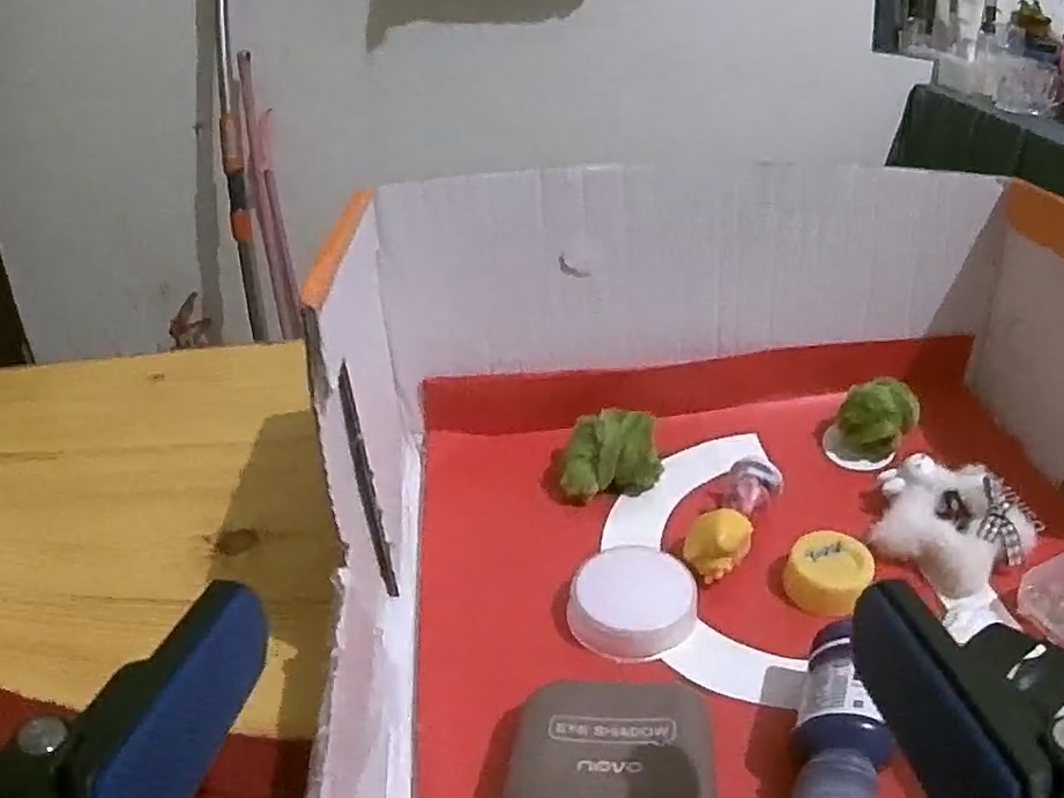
If you measured from the camera, would the blue bottle at x=834, y=750 or the white plush bear at x=950, y=513 be closer?
blue bottle

If you measured from the camera, would the wooden table at x=72, y=484 or the yellow duck toy at x=719, y=542 be closer?
yellow duck toy

If you measured from the camera, would the grey eye-shadow case at x=609, y=767 or the yellow cap at x=828, y=567 be closer?
grey eye-shadow case

Width of the white round jar at x=632, y=602 please. Give it in mm. Number only.
37

Estimate the distance from the camera to the white round jar at x=632, y=602. Give it in mm. Number only.
194

